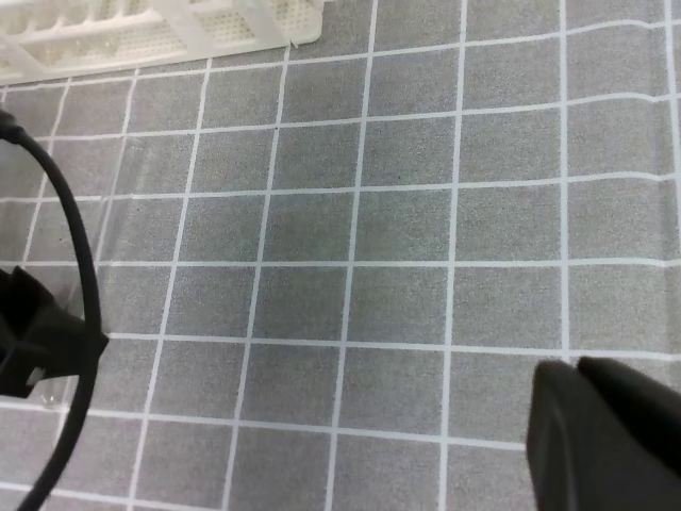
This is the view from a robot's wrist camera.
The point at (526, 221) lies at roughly 11.2 inches from the camera.
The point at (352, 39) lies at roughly 13.5 inches from the camera.
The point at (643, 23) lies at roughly 11.7 inches from the camera.
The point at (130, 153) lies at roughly 14.2 inches from the camera.
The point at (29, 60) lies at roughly 14.9 inches from the camera.
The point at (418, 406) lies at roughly 10.8 inches from the camera.
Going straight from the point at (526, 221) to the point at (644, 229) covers 1.8 inches.
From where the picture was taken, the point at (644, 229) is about 10.6 inches away.
